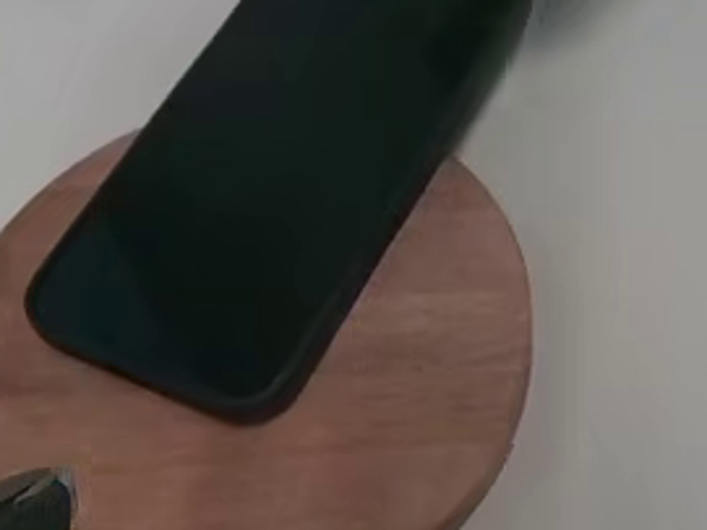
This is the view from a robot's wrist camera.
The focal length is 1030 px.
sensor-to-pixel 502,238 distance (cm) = 23.8
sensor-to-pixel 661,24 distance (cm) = 28.0
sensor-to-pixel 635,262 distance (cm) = 24.1
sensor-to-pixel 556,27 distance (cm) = 28.5
